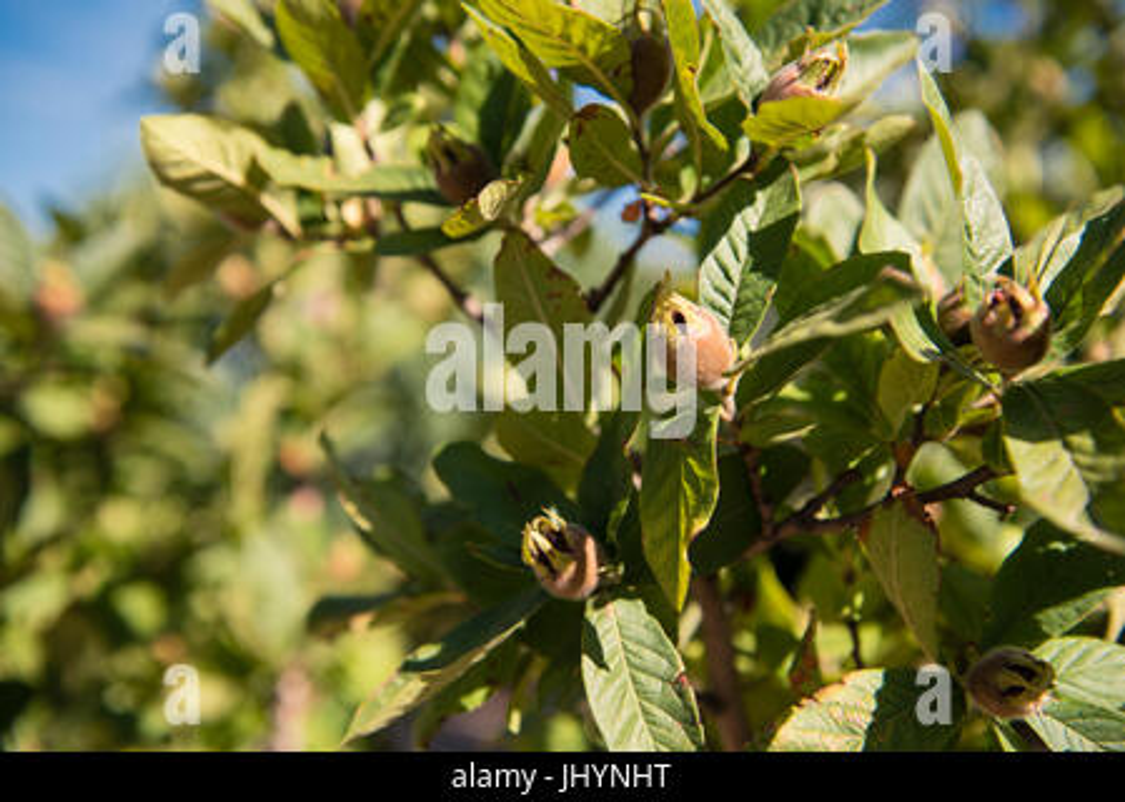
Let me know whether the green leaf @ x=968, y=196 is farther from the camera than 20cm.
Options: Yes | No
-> Yes
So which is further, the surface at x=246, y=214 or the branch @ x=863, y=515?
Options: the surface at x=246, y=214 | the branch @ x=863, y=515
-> the surface at x=246, y=214
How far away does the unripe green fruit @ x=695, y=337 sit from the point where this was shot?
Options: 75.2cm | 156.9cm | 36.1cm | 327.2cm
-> 36.1cm
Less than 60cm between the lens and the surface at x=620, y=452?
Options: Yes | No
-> Yes
